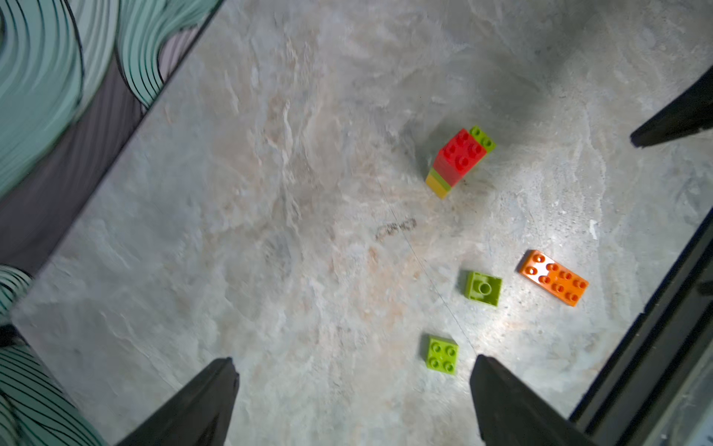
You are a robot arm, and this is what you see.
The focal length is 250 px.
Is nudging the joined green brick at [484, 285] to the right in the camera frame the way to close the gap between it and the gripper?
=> no
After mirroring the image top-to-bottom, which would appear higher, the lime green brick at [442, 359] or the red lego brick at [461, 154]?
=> the lime green brick
